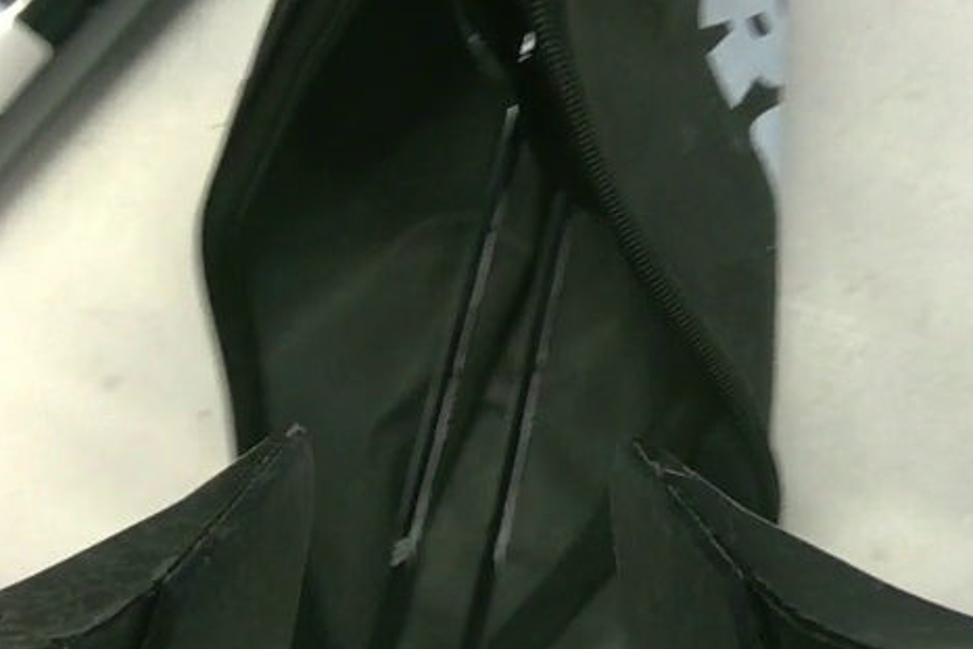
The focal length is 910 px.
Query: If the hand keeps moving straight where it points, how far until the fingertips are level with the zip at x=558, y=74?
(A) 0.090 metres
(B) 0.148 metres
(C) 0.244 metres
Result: (A) 0.090 metres
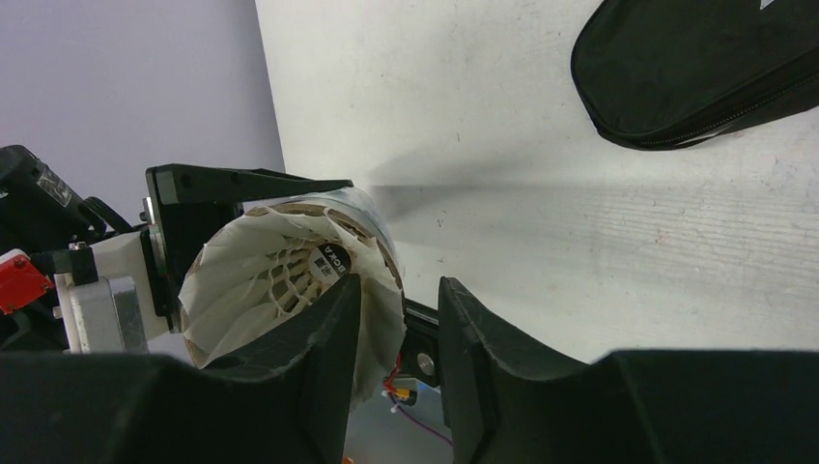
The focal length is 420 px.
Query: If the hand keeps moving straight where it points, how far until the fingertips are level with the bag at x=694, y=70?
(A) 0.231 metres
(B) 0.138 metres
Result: (B) 0.138 metres
